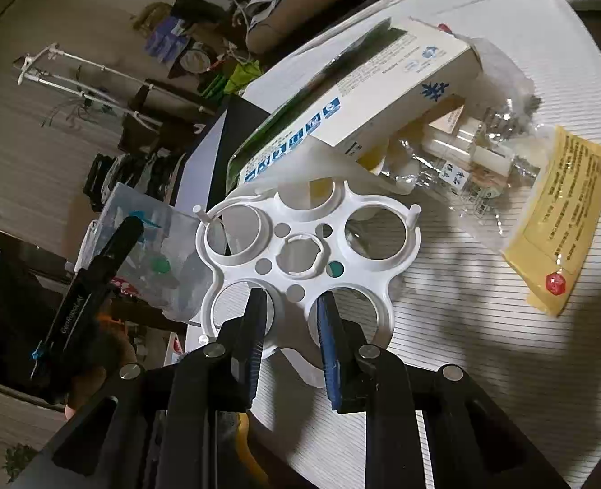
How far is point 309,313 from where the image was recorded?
0.407 feet

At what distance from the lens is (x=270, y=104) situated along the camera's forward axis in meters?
0.611

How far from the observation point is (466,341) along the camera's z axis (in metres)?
0.193

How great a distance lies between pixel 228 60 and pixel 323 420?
170.6 centimetres

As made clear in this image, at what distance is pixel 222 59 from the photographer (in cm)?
134.1

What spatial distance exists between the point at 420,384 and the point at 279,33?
4.319 ft

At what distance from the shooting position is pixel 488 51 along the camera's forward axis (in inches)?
8.17

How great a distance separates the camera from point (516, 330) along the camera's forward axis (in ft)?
0.528

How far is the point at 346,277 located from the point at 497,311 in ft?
0.499

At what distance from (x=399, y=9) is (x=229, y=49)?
1289 mm

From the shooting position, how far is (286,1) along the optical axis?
84.8 centimetres

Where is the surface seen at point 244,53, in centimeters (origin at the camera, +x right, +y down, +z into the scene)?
(-29.3, -102.4, 122.0)

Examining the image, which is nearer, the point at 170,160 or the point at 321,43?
the point at 321,43

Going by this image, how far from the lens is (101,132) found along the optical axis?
4.539 feet

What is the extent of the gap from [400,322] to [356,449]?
0.146m

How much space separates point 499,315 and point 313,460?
0.262 meters

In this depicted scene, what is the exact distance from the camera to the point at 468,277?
0.207m

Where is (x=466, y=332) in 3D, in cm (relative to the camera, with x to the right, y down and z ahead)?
(13.9, 7.5, 19.6)

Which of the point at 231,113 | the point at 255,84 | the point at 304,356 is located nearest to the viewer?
the point at 304,356

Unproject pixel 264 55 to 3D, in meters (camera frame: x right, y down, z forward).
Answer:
(-0.172, -0.923, 1.134)

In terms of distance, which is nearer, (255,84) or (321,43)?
(321,43)

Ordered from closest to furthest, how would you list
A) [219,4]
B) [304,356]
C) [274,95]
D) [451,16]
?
[304,356]
[451,16]
[274,95]
[219,4]

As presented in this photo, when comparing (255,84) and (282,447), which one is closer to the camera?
(282,447)
